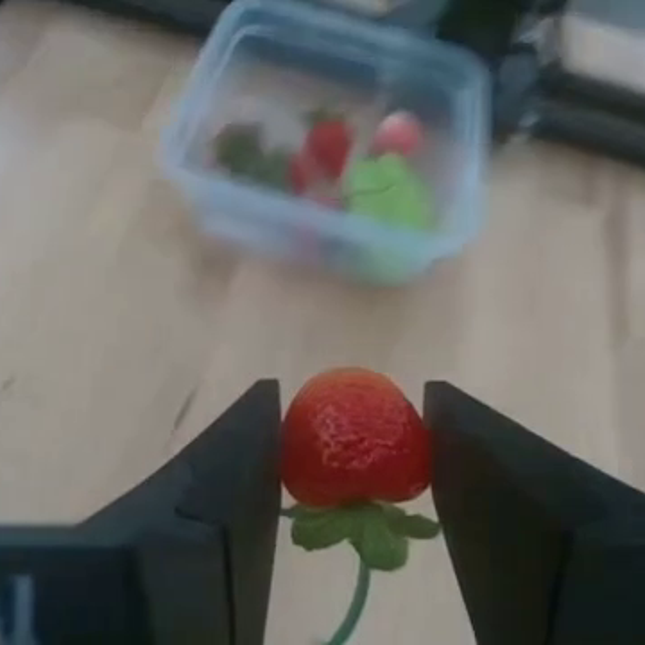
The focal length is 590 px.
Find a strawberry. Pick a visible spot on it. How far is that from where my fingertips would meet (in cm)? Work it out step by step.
Where the fingertips would meet: at (343, 418), depth ≈ 10.9 cm
Strawberry: at (330, 133), depth ≈ 39.0 cm
Ahead = object depth − fingertip depth = 39.0 − 10.9 = 28.1 cm
Right of the fingertips ≈ 1.9 cm
Down from the fingertips ≈ -14.2 cm
Straight-line distance = √(ahead² + right² + down²) = √(28.1² + 1.9² + (-14.2)²) = 31.5 cm
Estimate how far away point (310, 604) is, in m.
0.265
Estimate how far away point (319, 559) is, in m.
0.276
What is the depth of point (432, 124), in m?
0.412
